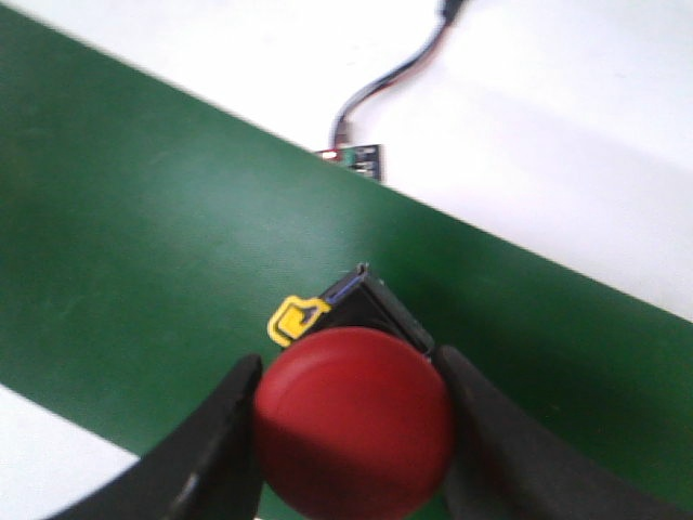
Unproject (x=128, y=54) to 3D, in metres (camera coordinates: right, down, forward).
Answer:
(-0.121, -0.108, 0.303)

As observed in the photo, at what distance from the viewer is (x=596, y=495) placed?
63 millimetres

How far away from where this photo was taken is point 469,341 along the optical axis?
0.714ft

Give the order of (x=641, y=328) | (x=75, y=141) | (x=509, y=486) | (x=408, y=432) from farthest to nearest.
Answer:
(x=75, y=141) > (x=641, y=328) > (x=408, y=432) > (x=509, y=486)

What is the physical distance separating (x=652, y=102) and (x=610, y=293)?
0.12 meters

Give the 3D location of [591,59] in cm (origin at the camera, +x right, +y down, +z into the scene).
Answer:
(12.9, -9.8, 27.9)

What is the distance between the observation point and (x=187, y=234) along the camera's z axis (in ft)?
0.76

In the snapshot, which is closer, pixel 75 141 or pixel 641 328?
pixel 641 328

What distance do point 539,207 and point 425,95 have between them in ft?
0.28

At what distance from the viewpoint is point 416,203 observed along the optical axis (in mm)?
219

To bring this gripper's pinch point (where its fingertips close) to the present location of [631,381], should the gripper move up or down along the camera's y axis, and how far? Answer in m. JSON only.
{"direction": "down", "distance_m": 0.021}

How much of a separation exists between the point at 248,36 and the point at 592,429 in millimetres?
256

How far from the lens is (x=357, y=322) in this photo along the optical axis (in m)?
0.12

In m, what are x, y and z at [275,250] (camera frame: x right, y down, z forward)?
(-0.029, 0.001, 0.226)

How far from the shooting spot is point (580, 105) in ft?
0.92

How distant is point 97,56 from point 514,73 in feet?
0.67

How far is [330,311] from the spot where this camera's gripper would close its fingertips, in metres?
0.02

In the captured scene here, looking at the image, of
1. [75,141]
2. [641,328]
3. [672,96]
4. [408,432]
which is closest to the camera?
[408,432]

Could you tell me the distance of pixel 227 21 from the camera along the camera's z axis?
0.30 meters

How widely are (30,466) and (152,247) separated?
7.26 inches

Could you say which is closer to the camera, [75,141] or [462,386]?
[462,386]

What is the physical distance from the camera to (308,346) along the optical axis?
0.310ft

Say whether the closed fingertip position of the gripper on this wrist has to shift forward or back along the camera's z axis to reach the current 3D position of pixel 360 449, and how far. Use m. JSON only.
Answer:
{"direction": "back", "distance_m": 0.028}

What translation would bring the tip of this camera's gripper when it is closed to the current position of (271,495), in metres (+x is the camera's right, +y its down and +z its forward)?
(-0.034, 0.074, 0.114)

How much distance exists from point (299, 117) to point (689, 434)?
231 millimetres

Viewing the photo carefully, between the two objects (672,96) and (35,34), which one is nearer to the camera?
(35,34)

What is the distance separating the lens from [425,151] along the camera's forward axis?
287 millimetres
